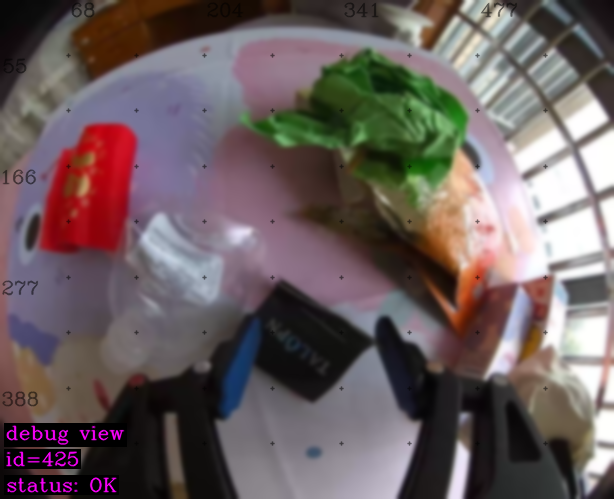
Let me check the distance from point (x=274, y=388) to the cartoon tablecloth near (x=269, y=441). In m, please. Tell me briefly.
I'd say 0.045 m.
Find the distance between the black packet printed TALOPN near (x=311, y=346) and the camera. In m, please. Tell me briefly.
I'd say 0.124 m.
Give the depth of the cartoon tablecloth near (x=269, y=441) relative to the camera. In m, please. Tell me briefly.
It's 0.126 m away.
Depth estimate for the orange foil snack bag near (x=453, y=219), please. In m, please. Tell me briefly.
About 0.129 m from the camera.
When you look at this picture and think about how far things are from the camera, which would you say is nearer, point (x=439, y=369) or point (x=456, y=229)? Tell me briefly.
Point (x=439, y=369), by the look of it.
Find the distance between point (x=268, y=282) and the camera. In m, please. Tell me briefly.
Estimated at 0.146 m.
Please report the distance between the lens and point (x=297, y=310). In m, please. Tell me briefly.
About 0.127 m.
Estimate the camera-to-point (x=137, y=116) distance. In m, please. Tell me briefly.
Approximately 0.152 m.
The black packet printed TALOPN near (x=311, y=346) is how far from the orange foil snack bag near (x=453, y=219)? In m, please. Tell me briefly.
Around 0.115 m.
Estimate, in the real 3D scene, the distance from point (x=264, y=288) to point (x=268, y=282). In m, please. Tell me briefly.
Just about 0.004 m.
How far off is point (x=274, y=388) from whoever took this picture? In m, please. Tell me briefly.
Its depth is about 0.134 m.
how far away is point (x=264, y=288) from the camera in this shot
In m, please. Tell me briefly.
It's about 0.145 m away.
